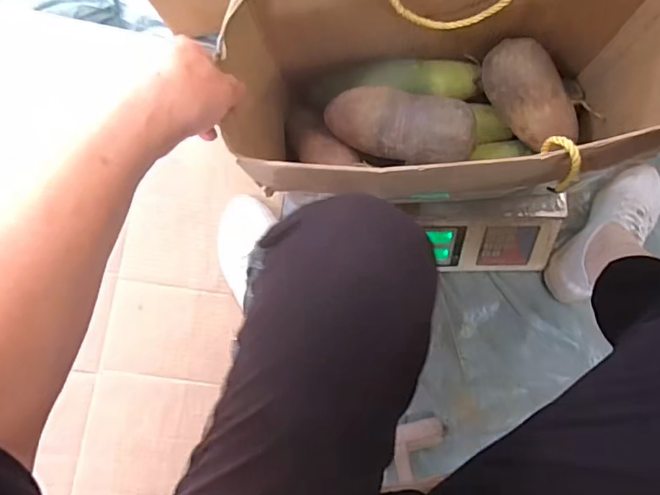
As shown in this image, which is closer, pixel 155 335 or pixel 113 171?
pixel 113 171

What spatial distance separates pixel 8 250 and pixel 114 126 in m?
0.087

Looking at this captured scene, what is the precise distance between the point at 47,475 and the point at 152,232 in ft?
1.082

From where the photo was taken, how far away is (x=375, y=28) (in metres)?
0.478

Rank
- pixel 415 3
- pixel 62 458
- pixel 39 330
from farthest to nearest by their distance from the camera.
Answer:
1. pixel 62 458
2. pixel 415 3
3. pixel 39 330

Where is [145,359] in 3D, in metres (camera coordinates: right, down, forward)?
(-0.249, 0.153, 0.746)

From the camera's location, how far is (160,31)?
76.7cm

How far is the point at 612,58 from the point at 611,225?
0.253 metres

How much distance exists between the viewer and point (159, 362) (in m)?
0.748

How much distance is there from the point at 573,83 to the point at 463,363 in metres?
0.408

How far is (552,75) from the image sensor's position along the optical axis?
47.6cm

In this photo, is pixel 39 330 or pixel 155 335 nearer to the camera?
pixel 39 330

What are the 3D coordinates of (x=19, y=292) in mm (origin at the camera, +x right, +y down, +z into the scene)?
(-142, 20, 256)

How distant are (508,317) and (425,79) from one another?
0.385 m

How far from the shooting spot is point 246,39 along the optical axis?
412 millimetres

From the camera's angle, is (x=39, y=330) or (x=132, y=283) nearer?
(x=39, y=330)

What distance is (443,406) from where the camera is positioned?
0.727 m

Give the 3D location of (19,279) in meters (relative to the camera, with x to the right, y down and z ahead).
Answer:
(-0.143, 0.014, 0.257)

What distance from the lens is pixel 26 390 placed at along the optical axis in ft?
0.847

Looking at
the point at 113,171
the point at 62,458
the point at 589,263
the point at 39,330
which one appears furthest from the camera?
the point at 62,458

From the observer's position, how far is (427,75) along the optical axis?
1.698 ft

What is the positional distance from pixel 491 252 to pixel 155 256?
1.556 ft

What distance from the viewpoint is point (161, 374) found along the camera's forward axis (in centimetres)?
74.8
